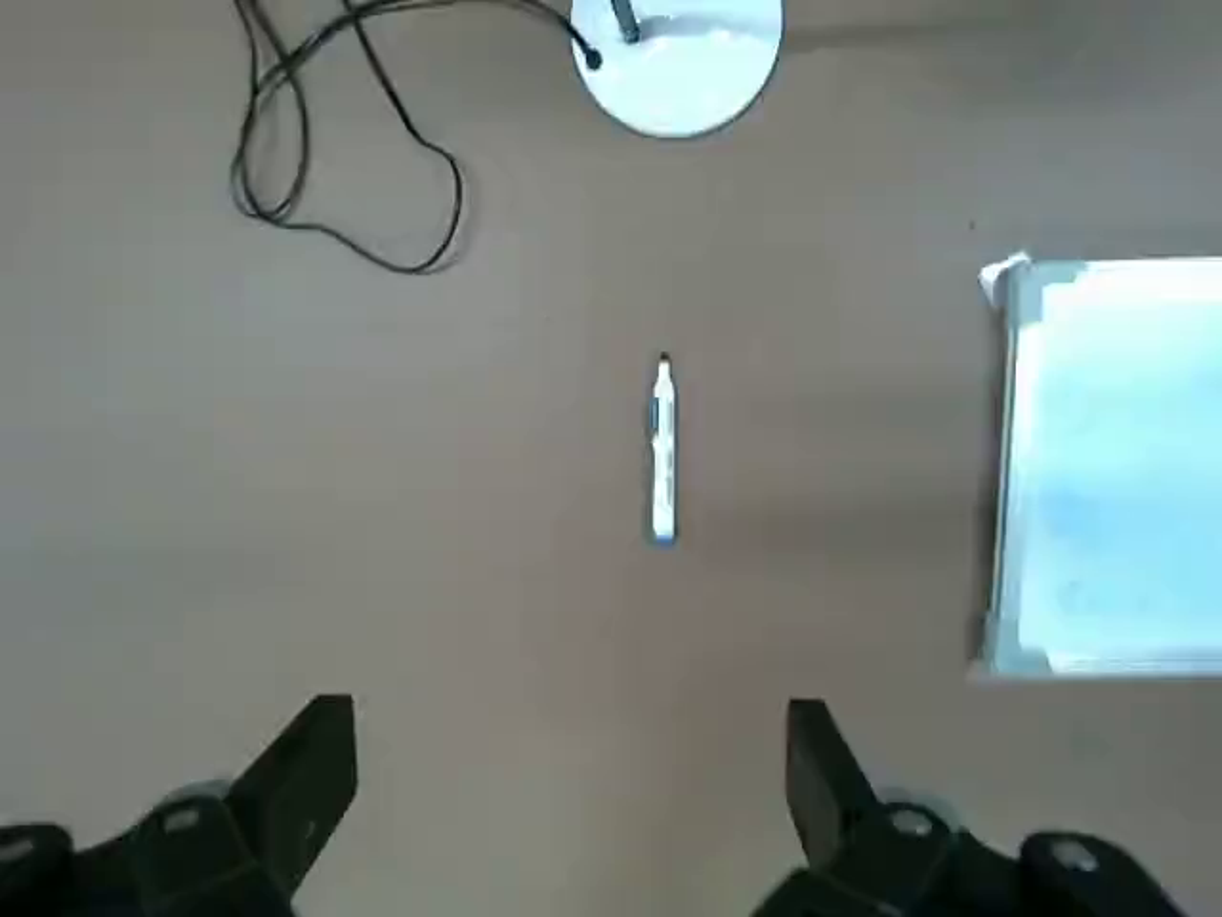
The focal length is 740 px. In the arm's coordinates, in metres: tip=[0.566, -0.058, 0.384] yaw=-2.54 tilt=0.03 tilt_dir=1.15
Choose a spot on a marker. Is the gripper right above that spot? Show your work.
Marker: at (659, 459)
Spot straight below the gripper: (627, 461)
Gap right in the picture: about 0.024 m
Gap up in the picture: about 0.002 m
Picture right, in the arm's axes = (cos(yaw), sin(yaw)) = (cos(-2.54), sin(-2.54)) = (-0.824, -0.566)
Picture up, in the arm's axes = (-sin(yaw), cos(yaw)) = (0.566, -0.824)
Move = gap right * picture right + gap up * picture up = 0.024 * (-0.824, -0.566) + 0.002 * (0.566, -0.824) = (-0.019, -0.015) m
Goal = tip + move = (0.566, -0.058) + (-0.019, -0.015) = (0.547, -0.073) m
Length of the move = sqrt((-0.019)^2 + (-0.015)^2) = 0.024 m
Lined up (within 0.02 m)? 0.024 >= 0.02, so no
